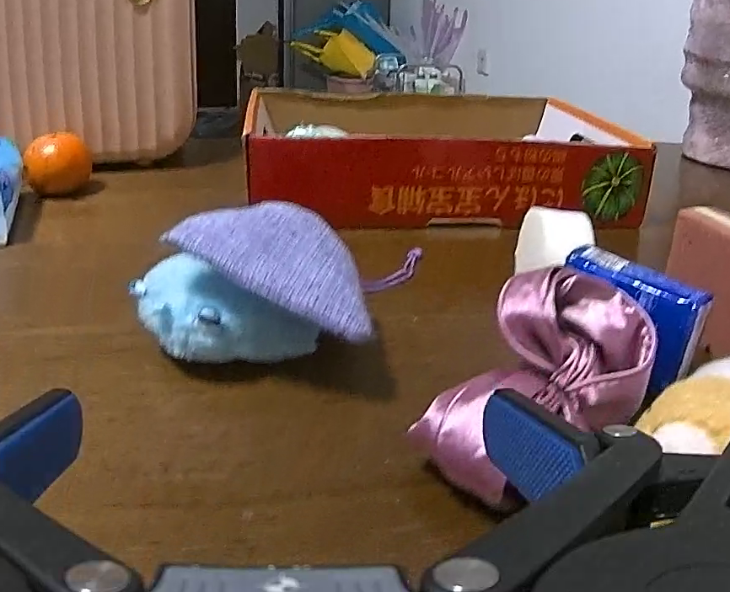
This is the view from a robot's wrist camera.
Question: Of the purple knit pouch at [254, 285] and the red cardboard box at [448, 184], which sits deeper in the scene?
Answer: red cardboard box

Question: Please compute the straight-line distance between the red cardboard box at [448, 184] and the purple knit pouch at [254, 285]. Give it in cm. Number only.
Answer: 23.9

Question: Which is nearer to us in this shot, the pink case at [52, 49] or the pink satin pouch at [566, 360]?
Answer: pink satin pouch

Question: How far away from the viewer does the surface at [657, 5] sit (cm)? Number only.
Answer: 111.1

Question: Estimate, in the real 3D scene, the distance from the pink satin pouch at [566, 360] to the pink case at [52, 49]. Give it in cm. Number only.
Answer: 51.9

